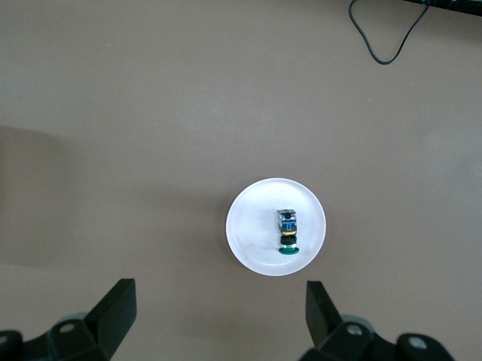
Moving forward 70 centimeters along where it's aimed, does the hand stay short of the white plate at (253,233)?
Nope
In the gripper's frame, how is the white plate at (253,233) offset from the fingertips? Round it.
Right by 0.03 meters; down by 0.08 meters; forward by 0.38 meters
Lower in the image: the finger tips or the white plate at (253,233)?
The finger tips
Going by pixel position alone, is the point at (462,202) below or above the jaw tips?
Above
